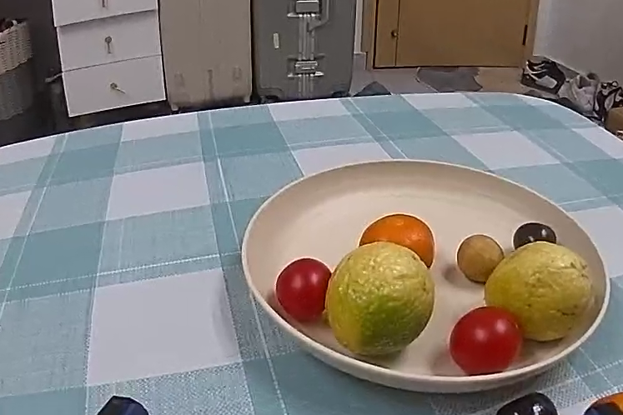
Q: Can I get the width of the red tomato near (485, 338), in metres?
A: 0.036 metres
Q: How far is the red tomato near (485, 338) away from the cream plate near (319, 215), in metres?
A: 0.173 metres
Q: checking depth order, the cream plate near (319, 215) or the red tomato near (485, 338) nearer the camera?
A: The red tomato
